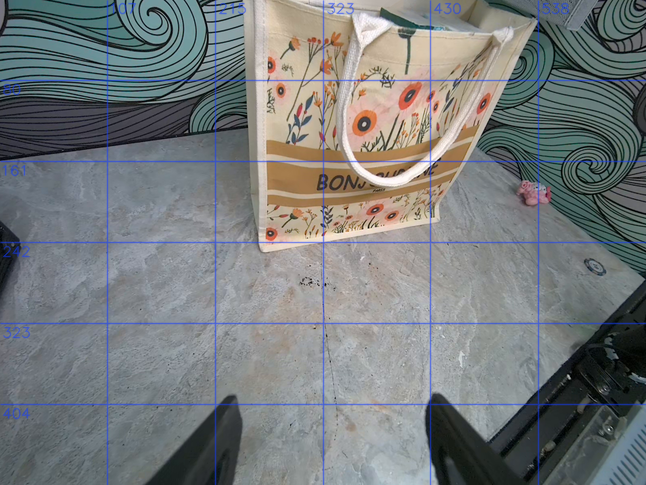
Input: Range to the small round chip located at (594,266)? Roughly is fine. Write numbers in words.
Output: twenty-one inches
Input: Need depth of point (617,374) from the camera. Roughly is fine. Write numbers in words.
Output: fifteen inches
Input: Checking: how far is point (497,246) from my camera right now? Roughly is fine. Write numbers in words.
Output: twenty-one inches
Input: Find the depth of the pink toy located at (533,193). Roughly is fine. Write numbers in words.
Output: twenty-four inches
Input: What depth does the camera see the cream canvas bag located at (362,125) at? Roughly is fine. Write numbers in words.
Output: twelve inches
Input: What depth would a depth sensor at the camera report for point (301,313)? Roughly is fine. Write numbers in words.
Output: sixteen inches
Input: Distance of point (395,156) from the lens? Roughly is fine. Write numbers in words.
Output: fourteen inches
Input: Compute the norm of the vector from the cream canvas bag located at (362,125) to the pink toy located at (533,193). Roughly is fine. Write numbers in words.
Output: twenty-two inches
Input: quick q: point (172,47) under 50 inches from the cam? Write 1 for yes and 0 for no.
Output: 1
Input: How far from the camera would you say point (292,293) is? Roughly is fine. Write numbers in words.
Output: sixteen inches
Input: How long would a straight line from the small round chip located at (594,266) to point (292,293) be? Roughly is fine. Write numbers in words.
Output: twenty-four inches
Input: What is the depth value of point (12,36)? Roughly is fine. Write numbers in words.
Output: seventeen inches
